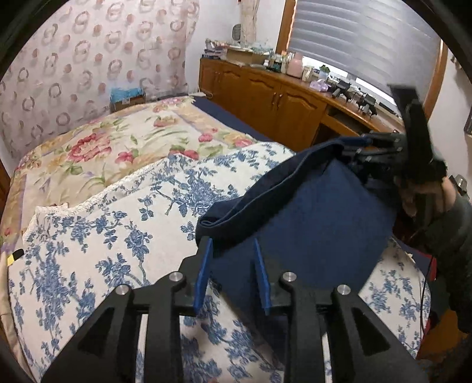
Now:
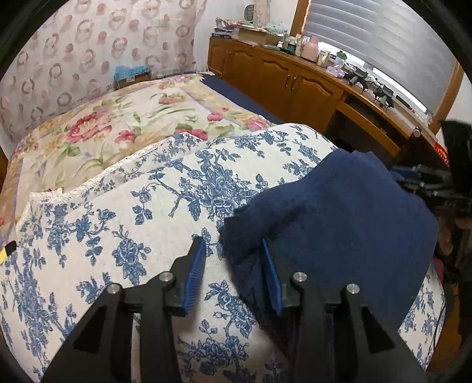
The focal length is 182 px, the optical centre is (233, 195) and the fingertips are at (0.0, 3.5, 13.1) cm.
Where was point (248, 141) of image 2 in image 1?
[224, 160]
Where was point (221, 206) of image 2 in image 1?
[202, 207]
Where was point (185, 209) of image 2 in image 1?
[176, 209]
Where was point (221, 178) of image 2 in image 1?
[202, 188]
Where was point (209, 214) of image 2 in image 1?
[193, 212]
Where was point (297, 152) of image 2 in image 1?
[264, 166]
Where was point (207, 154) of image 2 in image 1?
[192, 171]
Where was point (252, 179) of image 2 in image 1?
[225, 188]
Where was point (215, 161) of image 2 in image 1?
[198, 176]
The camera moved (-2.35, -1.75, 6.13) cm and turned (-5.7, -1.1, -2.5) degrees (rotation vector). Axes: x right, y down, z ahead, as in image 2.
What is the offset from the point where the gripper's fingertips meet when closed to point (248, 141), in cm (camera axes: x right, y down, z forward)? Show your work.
Same point in image 1: (224, 160)
Lens distortion: small
With the camera's turn undone = (224, 160) rotated by (5.7, 1.1, 2.5) degrees = (229, 141)
Shift in x = 229 − 248 = -19 px
Pixels from centre = 229 − 233 = -4 px
Depth = (focal length × move right − pixels from centre × move ahead) ÷ shift = (182 × (-2.35) − (-4) × 6.13) ÷ (-19) = (-427.7 − (-24.52)) ÷ (-19) = -403.18 ÷ (-19) = 21.2 cm
Right of the camera ≈ 1.8 cm
Down from the camera ≈ -6.6 cm
From the fingertips = (right, down, depth) − fingertips = (1.8, -6.6, 21.2) − (0.0, 3.5, 13.1) = (1.8, -10.1, 8.1) cm
Between the fingers? no
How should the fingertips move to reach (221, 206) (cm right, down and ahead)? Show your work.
Same point in image 1: (202, 207)
Lens distortion: small
With the camera's turn undone = (202, 207) rotated by (5.7, 1.1, 2.5) degrees = (206, 188)
Shift in y = 188 − 206 = -18 px
Pixels from centre = 188 − 195 = -7 px
Depth = (focal length × move down − pixels from centre × move ahead) ÷ shift = (182 × (-1.75) − (-7) × 6.13) ÷ (-18) = (-318.5 − (-42.91)) ÷ (-18) = -275.59 ÷ (-18) = 15.3 cm
Right of the camera = (x − centre x) × depth ÷ focal length = (221 − 233) × 15.3 ÷ 182 = -1.0 cm
Down from the camera = (y − centre y) × depth ÷ focal length = (206 − 195) × 15.3 ÷ 182 = 0.9 cm
From the fingertips = (right, down, depth) − fingertips = (-1.0, 0.9, 15.3) − (0.0, 3.5, 13.1) = (-1.0, -2.6, 2.2) cm
Between the fingers? no
